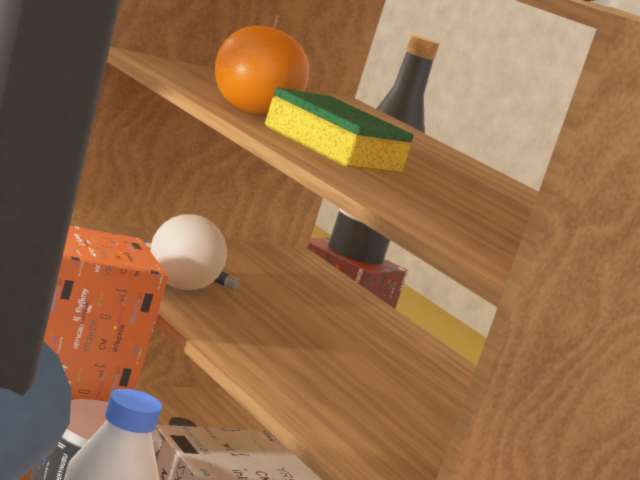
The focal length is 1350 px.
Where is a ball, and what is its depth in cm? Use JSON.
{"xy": [189, 251], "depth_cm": 97.7}
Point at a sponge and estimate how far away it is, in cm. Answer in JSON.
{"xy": [339, 130], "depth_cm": 87.5}
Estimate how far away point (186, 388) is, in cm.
122.3
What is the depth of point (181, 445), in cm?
94.8
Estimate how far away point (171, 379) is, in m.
1.21
